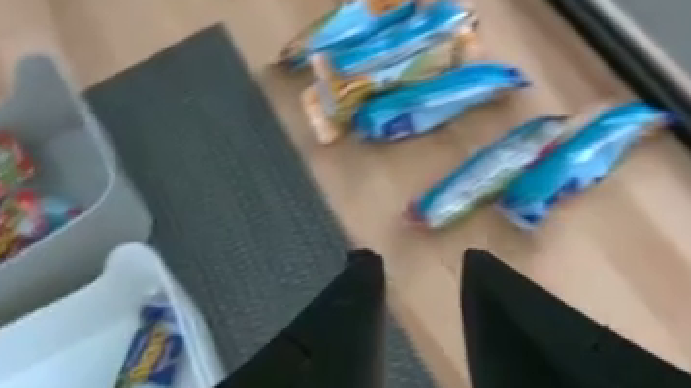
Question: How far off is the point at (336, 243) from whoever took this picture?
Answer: It's roughly 42.7cm from the lens.

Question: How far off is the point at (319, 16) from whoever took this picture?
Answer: It's roughly 51.2cm from the lens.

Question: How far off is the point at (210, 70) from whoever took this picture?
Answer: It's roughly 50.3cm from the lens.

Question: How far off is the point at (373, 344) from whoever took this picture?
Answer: It's roughly 7.7cm from the lens.

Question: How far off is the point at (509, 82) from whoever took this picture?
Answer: It's roughly 43.4cm from the lens.

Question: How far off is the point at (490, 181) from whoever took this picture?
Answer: It's roughly 40.7cm from the lens.

